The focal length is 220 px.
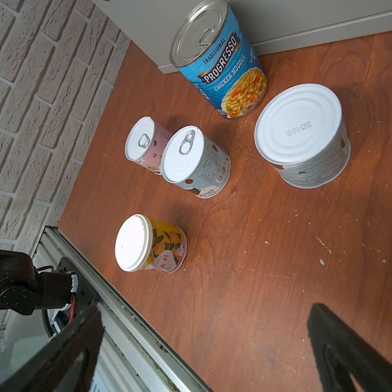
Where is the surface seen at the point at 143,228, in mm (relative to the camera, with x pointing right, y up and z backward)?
(-64, -37, -271)

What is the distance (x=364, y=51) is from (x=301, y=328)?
279 mm

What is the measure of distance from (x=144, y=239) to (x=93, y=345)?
6.96 inches

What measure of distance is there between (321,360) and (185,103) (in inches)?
16.08

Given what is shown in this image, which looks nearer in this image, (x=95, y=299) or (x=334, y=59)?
(x=334, y=59)

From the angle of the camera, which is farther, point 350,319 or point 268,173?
point 268,173

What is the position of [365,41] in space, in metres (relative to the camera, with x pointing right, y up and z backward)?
(0.188, 0.160, -0.233)

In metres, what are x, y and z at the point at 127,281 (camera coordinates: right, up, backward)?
(-0.116, -0.135, -0.381)

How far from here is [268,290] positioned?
0.230m

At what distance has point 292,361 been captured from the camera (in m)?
0.200

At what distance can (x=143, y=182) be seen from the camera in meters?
0.436

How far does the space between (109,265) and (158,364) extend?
0.646 feet

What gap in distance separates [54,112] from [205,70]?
0.606 metres

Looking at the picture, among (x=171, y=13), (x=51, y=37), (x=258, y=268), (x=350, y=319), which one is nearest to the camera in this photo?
(x=350, y=319)

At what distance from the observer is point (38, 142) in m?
0.652

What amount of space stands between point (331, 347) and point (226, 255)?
196 millimetres

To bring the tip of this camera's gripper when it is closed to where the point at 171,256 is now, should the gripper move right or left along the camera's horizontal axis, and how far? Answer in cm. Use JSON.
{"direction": "left", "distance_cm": 3.5}

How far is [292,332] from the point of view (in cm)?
20.6

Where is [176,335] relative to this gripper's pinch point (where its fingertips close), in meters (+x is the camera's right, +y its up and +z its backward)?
(-0.028, -0.119, -0.194)

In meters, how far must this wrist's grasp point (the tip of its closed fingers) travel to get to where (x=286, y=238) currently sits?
0.166

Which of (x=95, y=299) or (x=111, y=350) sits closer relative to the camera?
(x=111, y=350)

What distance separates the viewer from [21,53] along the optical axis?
590mm

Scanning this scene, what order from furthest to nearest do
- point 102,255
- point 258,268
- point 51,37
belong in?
point 51,37
point 102,255
point 258,268

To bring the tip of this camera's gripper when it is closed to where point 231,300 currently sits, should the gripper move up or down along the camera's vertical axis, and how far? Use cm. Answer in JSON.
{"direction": "down", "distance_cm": 6.4}

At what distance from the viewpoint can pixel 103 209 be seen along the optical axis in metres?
0.508

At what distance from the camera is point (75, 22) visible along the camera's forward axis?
2.164 ft

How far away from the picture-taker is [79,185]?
2.081ft
